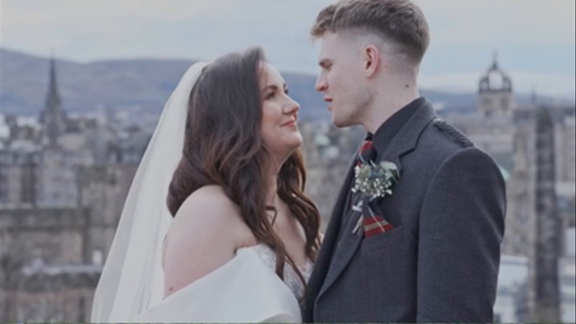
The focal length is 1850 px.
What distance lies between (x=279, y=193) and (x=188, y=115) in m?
0.40

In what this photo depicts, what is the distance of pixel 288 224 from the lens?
16.5ft

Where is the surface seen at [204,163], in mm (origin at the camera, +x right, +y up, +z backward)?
(-215, -4, -4758)

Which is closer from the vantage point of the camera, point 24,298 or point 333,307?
point 333,307

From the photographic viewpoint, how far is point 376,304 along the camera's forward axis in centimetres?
437

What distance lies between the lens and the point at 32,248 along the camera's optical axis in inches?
2995

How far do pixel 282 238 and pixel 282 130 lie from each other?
13.4 inches

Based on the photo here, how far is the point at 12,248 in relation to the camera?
75750mm

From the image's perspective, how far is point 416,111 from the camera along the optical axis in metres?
4.53

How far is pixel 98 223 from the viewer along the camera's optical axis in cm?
7644

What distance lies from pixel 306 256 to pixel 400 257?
698 mm

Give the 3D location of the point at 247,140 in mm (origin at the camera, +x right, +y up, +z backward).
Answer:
(-104, 54, -4746)

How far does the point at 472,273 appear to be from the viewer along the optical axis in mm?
4242

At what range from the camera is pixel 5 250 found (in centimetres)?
7531

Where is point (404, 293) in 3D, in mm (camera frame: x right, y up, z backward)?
(273, -309, -4355)

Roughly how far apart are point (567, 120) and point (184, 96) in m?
72.1

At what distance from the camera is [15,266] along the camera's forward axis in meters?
74.6

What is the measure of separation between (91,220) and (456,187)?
239ft

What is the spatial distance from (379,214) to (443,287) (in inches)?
11.2

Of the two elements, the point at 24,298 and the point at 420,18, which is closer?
the point at 420,18

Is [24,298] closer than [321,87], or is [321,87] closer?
[321,87]
